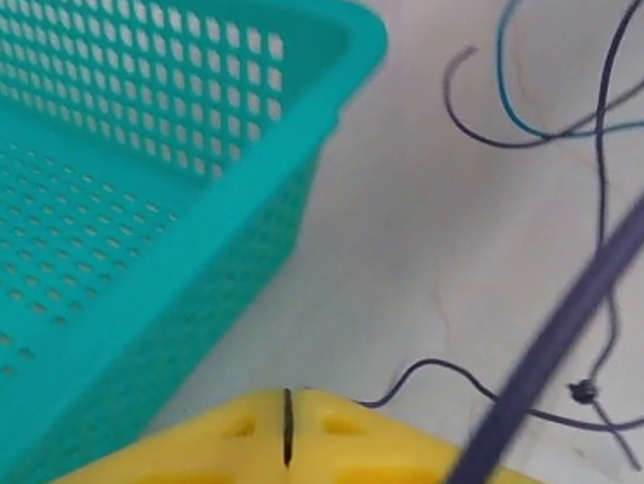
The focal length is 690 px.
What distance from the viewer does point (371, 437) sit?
0.08m

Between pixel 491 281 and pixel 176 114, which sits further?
pixel 176 114

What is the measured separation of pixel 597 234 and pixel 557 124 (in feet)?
0.24

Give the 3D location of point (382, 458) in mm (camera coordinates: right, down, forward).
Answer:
(6, 22, 75)

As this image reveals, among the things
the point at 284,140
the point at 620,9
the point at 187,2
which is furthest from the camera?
the point at 620,9

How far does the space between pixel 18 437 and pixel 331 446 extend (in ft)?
0.28

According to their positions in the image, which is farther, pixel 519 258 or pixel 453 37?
pixel 453 37

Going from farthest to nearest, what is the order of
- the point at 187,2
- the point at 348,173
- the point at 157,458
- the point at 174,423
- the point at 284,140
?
the point at 348,173 > the point at 187,2 > the point at 174,423 > the point at 284,140 > the point at 157,458

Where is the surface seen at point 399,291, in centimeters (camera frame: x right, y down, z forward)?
(3.1, 2.0, 28.4)

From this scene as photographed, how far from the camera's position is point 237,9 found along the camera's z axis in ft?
0.85

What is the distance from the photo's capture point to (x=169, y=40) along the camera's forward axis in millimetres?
287

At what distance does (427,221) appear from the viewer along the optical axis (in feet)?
1.01

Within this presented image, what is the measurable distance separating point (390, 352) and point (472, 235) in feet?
0.23

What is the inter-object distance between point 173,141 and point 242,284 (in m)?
0.10

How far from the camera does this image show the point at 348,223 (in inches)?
12.23

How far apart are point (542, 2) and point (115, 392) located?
0.36 meters

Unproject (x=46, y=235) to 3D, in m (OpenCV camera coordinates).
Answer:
(-0.128, -0.003, 0.311)

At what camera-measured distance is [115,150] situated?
342 millimetres

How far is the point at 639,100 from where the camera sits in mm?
352

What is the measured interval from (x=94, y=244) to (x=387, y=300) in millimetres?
133

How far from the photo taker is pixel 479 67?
15.03 inches

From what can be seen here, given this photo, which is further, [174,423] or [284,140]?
[174,423]

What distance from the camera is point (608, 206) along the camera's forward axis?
1.003 ft
